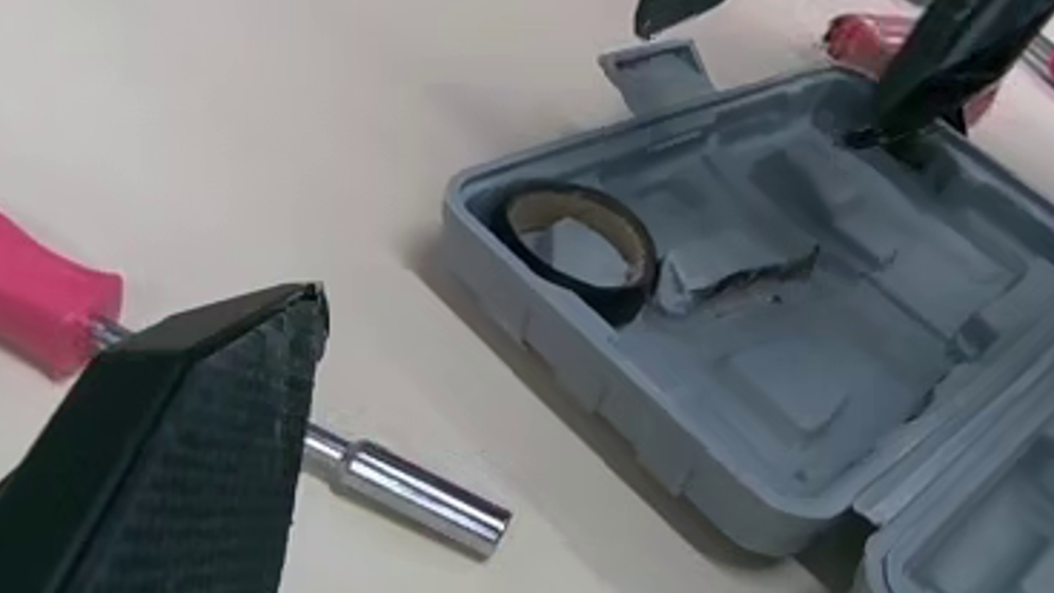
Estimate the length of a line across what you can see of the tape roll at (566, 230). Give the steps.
Actual span ≈ 4.3 cm
Opposite edges: (506, 191), (654, 289)
Span in the image = √((654 − 506)² + (289 − 191)²) = 178 px
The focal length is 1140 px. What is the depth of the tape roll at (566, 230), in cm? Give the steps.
Distance from the camera = focal length × actual span ÷ span in the image = 1140 × 4.3 ÷ 178 = 27.5 cm
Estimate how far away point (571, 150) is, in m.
0.289
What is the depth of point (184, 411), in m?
0.071
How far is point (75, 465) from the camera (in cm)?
6.5
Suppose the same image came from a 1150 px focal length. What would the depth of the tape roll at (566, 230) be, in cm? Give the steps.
Distance from the camera = focal length × actual span ÷ span in the image = 1150 × 4.3 ÷ 178 = 27.8 cm
